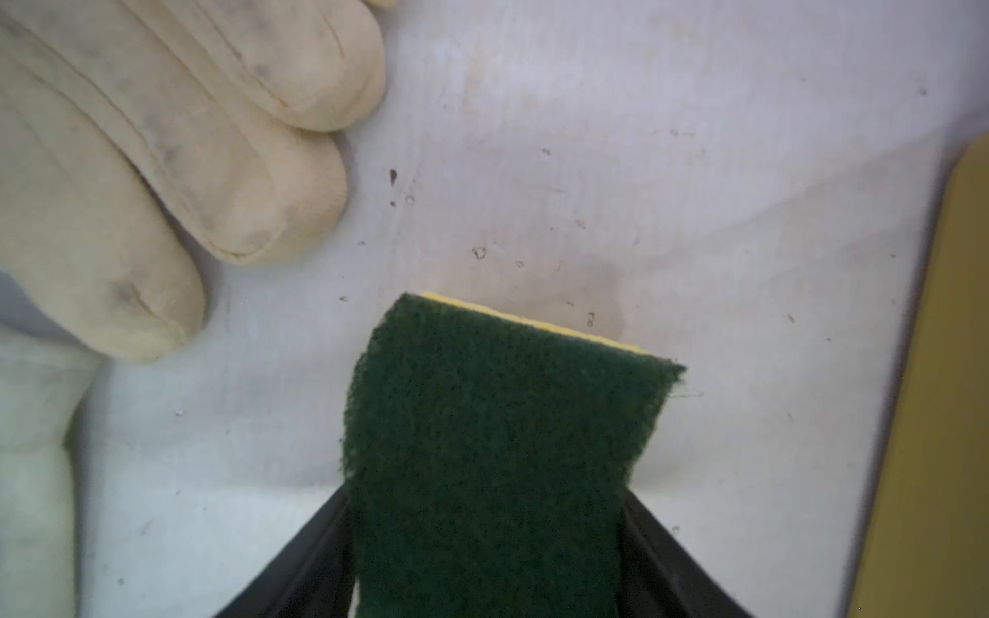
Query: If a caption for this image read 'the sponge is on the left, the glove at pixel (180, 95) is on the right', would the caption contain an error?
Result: yes
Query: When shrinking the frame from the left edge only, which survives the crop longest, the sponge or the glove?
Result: the sponge
